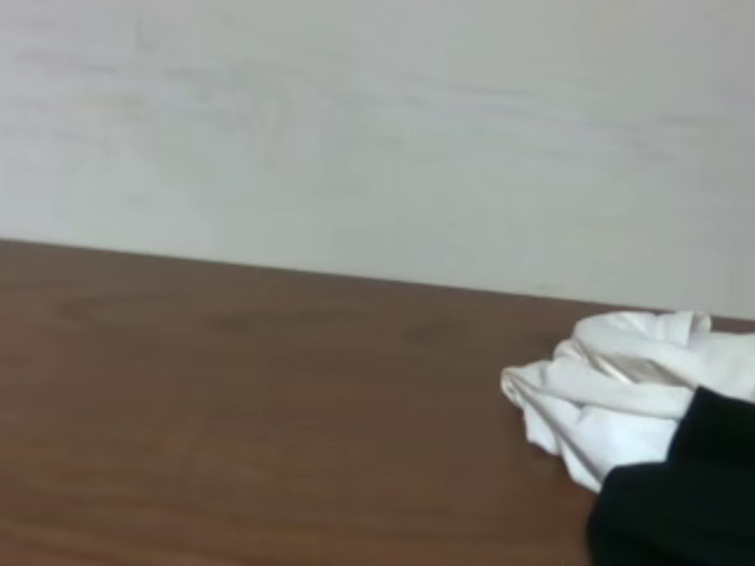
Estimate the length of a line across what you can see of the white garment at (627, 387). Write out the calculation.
Actual size ≈ 13.0 cm
Edges: (526, 433), (747, 333)
Size in the image = √((747 - 526)² + (433 - 333)²) = 243 px
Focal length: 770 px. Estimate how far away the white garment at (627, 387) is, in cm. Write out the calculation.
Distance from the camera = focal length · actual size / size in the image = 770 · 13.0 / 243 = 41.2 cm
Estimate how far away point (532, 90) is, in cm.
53.9
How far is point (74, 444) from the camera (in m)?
0.391
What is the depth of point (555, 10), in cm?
51.3
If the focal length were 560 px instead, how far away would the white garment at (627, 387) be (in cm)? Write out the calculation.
Distance from the camera = focal length · actual size / size in the image = 560 · 13.0 / 243 = 30.0 cm
